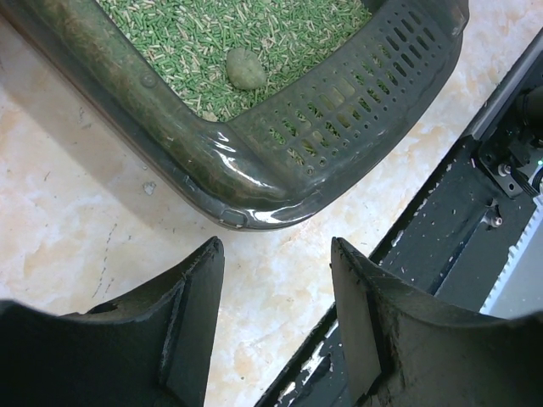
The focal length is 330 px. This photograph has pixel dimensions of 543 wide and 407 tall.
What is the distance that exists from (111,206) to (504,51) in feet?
1.412

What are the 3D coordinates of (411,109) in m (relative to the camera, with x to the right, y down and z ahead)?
(0.090, -0.062, 0.218)

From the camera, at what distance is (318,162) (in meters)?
0.189

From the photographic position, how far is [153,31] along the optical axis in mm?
196

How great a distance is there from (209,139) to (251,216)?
0.047 m

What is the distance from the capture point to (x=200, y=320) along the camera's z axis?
0.106 m

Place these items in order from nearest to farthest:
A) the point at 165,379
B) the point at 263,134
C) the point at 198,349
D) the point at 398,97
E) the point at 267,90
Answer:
the point at 165,379
the point at 198,349
the point at 263,134
the point at 398,97
the point at 267,90

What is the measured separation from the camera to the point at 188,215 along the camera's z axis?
23.6cm

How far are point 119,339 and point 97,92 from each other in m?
0.149

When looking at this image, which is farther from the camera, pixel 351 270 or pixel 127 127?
pixel 127 127

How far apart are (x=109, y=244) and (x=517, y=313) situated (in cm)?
38.2

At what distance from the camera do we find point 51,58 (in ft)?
0.524

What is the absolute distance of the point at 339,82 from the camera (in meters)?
0.203

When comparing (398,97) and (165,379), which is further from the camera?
(398,97)

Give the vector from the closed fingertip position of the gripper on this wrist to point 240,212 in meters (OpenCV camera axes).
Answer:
(-0.020, -0.015, 0.031)

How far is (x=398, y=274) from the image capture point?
0.290m

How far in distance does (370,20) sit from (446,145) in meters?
0.164

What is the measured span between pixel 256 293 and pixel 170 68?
16.5cm

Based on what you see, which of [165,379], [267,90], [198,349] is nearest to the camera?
[165,379]

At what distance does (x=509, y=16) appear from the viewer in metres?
0.375

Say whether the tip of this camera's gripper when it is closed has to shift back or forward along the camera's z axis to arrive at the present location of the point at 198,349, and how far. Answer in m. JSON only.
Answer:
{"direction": "back", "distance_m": 0.047}

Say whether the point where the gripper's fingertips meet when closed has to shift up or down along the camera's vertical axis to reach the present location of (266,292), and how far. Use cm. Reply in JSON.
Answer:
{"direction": "down", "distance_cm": 4.8}

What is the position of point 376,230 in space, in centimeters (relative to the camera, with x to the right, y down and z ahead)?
(8.7, 2.3, 28.9)

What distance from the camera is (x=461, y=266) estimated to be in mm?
310

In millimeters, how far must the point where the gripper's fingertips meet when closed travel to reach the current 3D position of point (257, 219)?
37

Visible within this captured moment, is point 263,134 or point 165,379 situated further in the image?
point 263,134

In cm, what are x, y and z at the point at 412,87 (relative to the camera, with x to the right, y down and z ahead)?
(9.0, -7.7, 21.7)
